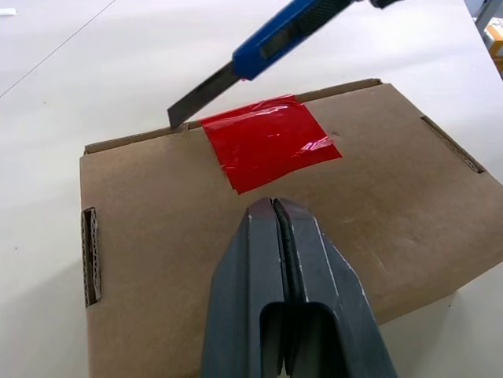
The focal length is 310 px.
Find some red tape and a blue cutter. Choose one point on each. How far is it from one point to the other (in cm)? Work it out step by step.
Red tape: pixel (267, 142), depth ~ 13.3 cm
Blue cutter: pixel (272, 43), depth ~ 11.1 cm
Difference across the image ~ 3.2 cm
Depth difference = 13.3 - 11.1 = 2.2 cm
Distance = sqrt(difference across the image**2 + depth difference**2) = sqrt(3.2**2 + 2.2**2) = 3.9 cm
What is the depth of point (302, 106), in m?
0.146
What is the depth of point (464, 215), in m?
0.110
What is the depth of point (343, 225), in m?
0.105
